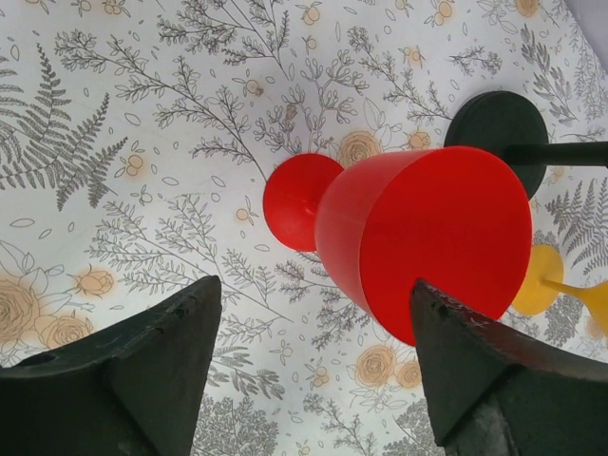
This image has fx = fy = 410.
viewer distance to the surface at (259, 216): 30 centimetres
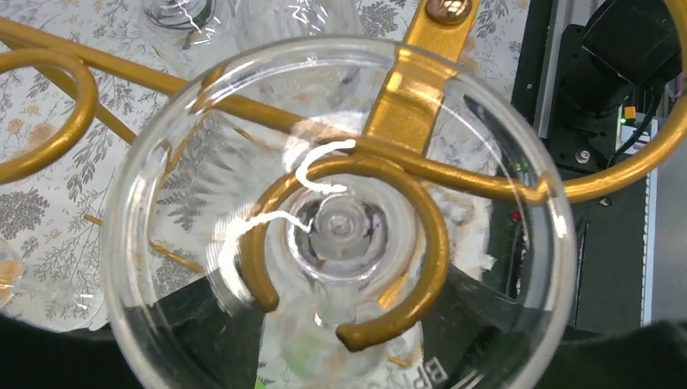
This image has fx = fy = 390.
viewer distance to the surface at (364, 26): 51 centimetres
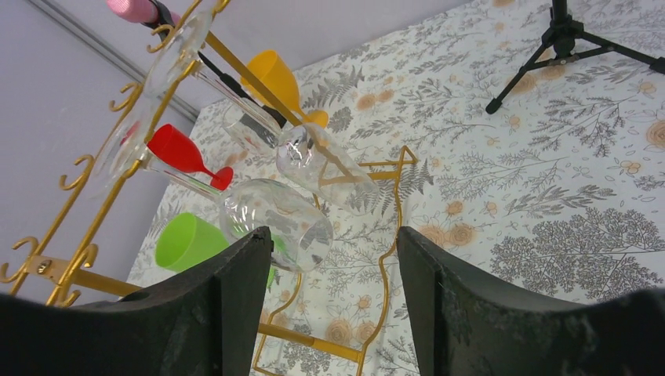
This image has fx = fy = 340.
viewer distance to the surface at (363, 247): 49 centimetres
